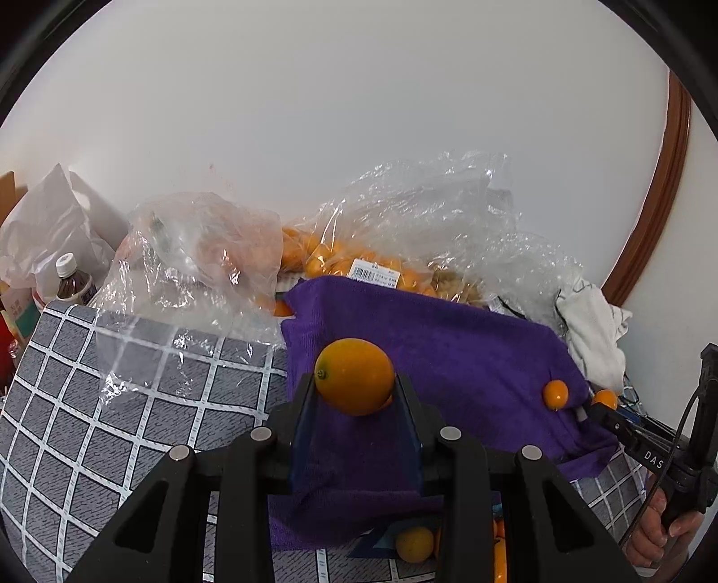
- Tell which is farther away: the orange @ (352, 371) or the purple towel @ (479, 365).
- The purple towel.
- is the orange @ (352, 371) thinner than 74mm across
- Yes.
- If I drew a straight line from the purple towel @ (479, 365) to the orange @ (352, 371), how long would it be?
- 22.2cm.
